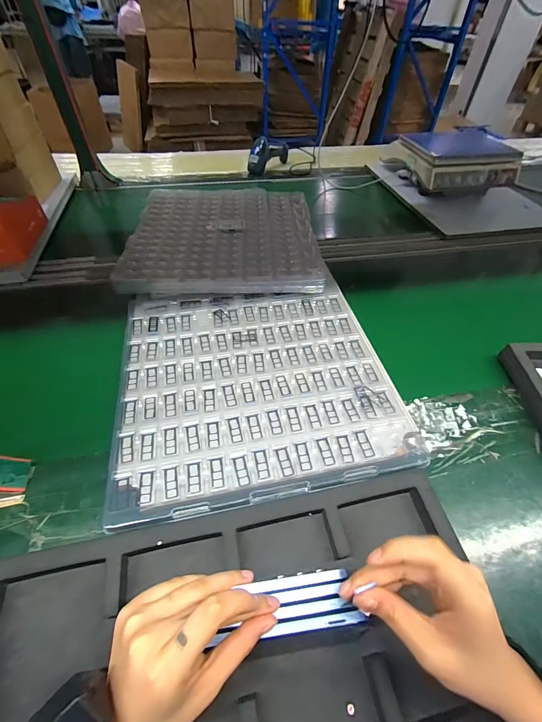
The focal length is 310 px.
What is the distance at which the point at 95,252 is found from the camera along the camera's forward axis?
43.93 inches

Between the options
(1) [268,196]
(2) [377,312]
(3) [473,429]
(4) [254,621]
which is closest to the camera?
(4) [254,621]

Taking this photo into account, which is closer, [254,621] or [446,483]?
[254,621]

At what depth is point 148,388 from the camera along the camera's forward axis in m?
0.460

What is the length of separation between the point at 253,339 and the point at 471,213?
1049mm

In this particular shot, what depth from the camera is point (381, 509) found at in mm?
365

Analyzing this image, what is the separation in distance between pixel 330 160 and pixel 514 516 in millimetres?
1264

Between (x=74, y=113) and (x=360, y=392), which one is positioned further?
(x=74, y=113)

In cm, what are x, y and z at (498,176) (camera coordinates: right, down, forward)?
(73.9, -59.7, 101.3)

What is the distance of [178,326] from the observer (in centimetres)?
54.6

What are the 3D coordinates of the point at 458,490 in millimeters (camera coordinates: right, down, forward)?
(245, 169, 393)

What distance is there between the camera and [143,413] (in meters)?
0.433

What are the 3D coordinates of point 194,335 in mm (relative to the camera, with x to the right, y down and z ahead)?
(-130, -42, 531)

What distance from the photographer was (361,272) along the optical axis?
2524 mm

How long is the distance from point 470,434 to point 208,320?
17.94 inches

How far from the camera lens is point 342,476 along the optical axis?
1.211ft

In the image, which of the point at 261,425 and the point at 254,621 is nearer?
the point at 254,621

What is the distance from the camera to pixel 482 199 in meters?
1.066

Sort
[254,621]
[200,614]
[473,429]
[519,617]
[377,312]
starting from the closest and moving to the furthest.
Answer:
[200,614] → [254,621] → [519,617] → [473,429] → [377,312]

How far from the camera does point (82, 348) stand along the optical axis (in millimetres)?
1018

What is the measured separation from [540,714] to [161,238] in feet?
2.611

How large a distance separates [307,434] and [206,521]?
16.2 cm

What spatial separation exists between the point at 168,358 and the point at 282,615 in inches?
14.83
